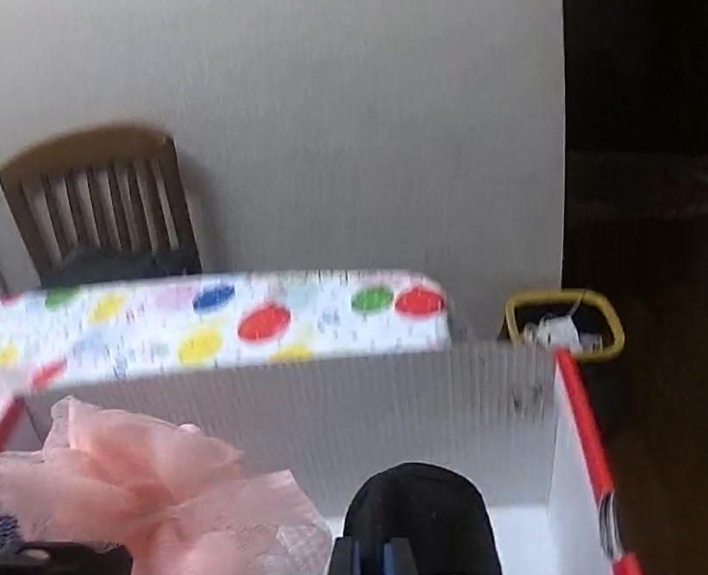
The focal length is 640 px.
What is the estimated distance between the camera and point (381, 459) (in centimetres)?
31.2

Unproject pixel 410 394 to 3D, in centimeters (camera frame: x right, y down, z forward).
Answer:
(2.6, 4.9, 29.3)

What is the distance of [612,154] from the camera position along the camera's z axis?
274.9cm

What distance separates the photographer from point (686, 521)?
109.1 cm

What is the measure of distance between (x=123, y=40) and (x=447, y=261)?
804 millimetres

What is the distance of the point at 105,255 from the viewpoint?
49.99 inches

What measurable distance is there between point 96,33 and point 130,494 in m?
1.167

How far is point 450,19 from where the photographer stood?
1.099 metres

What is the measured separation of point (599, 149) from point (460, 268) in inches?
68.75

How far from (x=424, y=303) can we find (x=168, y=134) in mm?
775

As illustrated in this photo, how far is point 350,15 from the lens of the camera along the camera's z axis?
110.6 centimetres

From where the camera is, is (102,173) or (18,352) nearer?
(18,352)

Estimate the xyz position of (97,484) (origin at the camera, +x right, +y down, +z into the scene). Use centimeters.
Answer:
(-8.7, 6.3, 19.6)

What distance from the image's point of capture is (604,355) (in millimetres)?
1152

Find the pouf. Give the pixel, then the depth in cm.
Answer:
(127,488), 20.1 cm

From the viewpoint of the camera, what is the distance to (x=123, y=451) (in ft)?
0.682

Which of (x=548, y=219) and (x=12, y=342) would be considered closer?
(x=12, y=342)

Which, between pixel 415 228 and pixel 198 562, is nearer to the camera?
pixel 198 562
